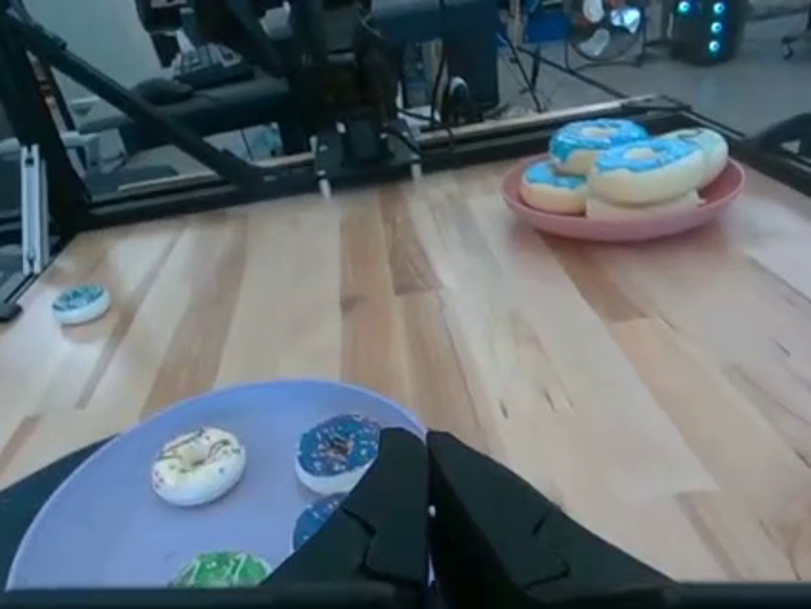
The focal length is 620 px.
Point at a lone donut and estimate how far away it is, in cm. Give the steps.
Position in the image: (81, 302)
Opposite edges: (52, 311), (109, 297)
Apparent size = √((109 - 52)² + (311 - 297)²) = 59 px
Actual size ≈ 4.9 cm
Depth = focal length · actual size / apparent size = 620 · 4.9 / 59 = 51.5 cm
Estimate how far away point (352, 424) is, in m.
0.32
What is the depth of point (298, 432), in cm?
34.2
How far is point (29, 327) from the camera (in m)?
0.54
